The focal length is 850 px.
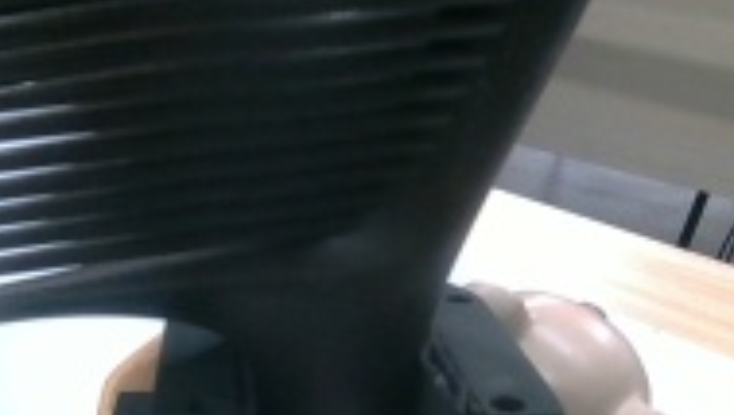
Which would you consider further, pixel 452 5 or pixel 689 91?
pixel 689 91

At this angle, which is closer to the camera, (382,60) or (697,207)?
(382,60)

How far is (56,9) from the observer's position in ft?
0.204

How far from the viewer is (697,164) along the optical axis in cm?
142.4

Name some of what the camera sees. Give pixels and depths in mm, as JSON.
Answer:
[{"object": "black comb", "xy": [238, 126], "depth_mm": 69}]

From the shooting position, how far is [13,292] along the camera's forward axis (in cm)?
7.3

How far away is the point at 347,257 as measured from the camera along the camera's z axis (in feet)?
0.257

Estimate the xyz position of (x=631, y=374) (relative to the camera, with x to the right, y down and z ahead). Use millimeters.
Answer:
(28, 18, 95)

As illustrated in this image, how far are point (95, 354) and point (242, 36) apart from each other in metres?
0.230

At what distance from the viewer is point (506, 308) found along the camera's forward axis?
9.9cm

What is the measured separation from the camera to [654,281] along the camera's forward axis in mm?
371

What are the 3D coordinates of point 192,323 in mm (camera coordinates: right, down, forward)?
(-17, 11, 80)

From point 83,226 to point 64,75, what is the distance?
0.046 ft

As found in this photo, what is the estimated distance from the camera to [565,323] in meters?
0.096

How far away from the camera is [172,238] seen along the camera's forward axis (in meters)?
0.074

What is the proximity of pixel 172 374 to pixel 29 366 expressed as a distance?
0.210 metres
